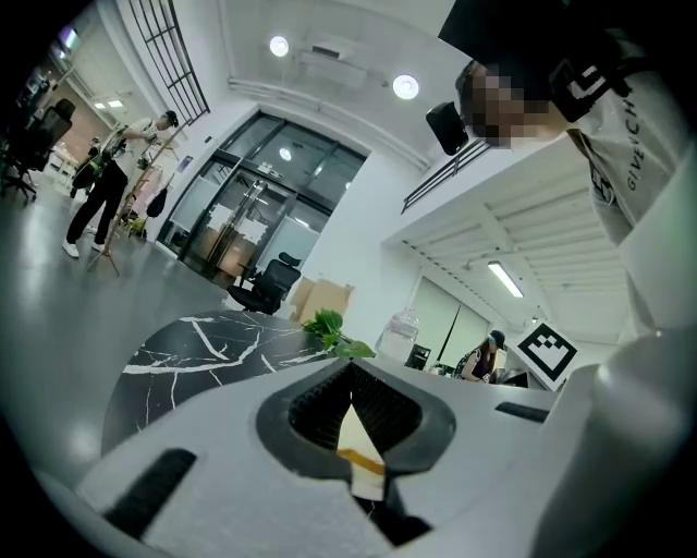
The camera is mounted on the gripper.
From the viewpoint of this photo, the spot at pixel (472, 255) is 266 centimeters away.
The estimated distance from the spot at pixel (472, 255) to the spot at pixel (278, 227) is 388 centimeters.
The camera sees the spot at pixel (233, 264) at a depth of 297 centimeters.
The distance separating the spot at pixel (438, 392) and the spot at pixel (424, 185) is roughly 375 centimeters.
